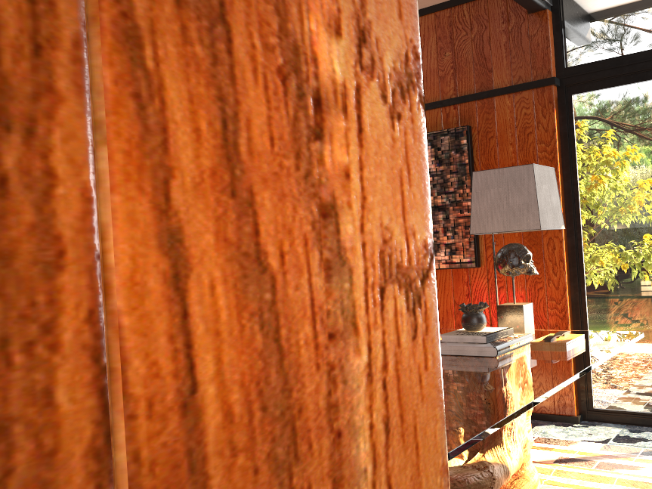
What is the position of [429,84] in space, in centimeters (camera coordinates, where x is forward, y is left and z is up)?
(429, -66, 103)

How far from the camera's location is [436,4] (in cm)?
422

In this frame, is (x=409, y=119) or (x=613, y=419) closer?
(x=409, y=119)

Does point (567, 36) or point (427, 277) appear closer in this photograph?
point (427, 277)

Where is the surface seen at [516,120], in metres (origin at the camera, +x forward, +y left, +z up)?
(3.95, -1.13, 0.73)

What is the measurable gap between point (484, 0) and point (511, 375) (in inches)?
108

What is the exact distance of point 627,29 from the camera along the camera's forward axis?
3.64 m

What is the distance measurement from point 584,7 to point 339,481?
162 inches

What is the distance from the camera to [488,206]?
2867 millimetres

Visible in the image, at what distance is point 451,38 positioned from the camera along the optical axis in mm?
4186

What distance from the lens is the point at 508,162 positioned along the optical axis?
157 inches

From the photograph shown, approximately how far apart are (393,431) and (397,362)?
2 cm

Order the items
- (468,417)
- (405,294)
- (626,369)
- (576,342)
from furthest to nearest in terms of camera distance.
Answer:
(626,369) > (576,342) > (468,417) > (405,294)

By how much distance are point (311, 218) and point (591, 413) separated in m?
4.02

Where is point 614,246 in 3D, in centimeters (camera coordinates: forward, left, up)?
(371, -161, -1)

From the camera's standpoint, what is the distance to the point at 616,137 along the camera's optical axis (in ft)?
12.1

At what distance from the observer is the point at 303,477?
0.19 meters

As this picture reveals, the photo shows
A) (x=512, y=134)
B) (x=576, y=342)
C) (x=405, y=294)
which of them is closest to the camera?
(x=405, y=294)

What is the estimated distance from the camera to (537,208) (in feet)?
8.97

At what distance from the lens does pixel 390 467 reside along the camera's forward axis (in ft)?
0.75

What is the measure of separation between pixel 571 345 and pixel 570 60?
6.65 feet

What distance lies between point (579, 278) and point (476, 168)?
90 centimetres

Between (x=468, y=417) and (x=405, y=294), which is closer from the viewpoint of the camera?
(x=405, y=294)
